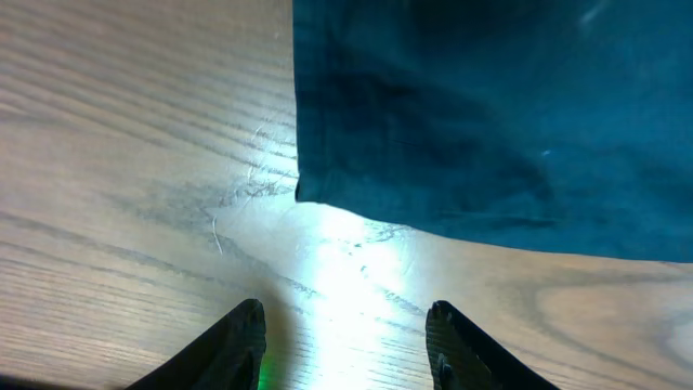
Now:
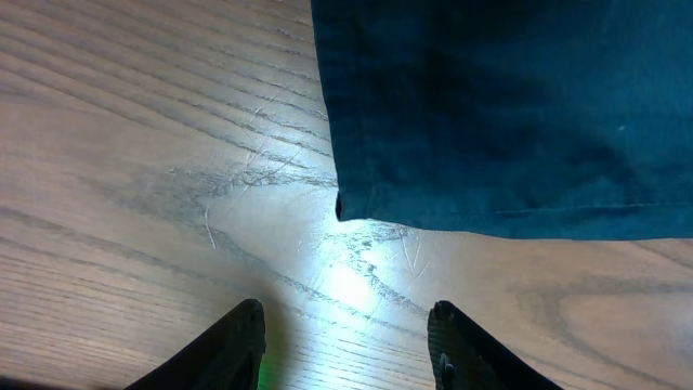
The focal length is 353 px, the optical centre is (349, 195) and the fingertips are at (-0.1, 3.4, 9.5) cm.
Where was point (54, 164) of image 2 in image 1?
[79, 181]
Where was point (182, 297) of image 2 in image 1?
[192, 299]
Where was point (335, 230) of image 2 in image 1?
[329, 234]
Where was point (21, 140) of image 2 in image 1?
[49, 161]
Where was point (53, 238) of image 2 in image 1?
[76, 248]
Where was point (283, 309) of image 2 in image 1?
[284, 307]
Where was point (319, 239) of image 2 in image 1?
[316, 243]
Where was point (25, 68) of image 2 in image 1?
[55, 99]
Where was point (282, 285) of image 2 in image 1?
[282, 285]
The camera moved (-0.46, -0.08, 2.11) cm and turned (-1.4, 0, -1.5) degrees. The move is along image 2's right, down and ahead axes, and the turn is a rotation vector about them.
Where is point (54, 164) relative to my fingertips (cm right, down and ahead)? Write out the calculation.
Same point in image 1: (79, 181)
Lens distortion: small
With the camera's turn undone = (79, 181) rotated by (1.4, 0, 1.5) degrees = (79, 165)
Shift in x = 79 - 54 = 25 px
Pixels from centre = 79 - 349 = -270 px
Depth = (focal length * move right - pixels from centre * move ahead) / shift = (353 * (-0.46) - (-270) * 2.11) / 25 = (-162.38 - (-569.7)) / 25 = 407.32 / 25 = 16.3 cm
Right of the camera ~ -13.8 cm
Down from the camera ~ -1.5 cm
Offset = (right, down, depth) - fingertips = (-13.8, -1.5, 16.3) - (-0.1, 3.4, 9.5) = (-13.7, -4.9, 6.8) cm
Between the fingers? no
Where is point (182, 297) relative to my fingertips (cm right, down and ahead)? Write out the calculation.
Same point in image 1: (192, 299)
Lens distortion: small
With the camera's turn undone = (192, 299) rotated by (1.4, 0, 1.5) degrees = (191, 286)
Shift in y = 286 - 297 = -11 px
Pixels from centre = 286 - 195 = 91 px
Depth = (focal length * move down - pixels from centre * move ahead) / shift = (353 * (-0.08) - 91 * 2.11) / (-11) = (-28.24 - 192.01) / (-11) = -220.25 / (-11) = 20.0 cm
Right of the camera = (x - centre x) * depth / focal length = (182 - 349) * 20.0 / 353 = -9.5 cm
Down from the camera = (y - centre y) * depth / focal length = (297 - 195) * 20.0 / 353 = 5.8 cm
Offset = (right, down, depth) - fingertips = (-9.5, 5.8, 20.0) - (-0.1, 3.4, 9.5) = (-9.4, 2.4, 10.5) cm
Between the fingers? no
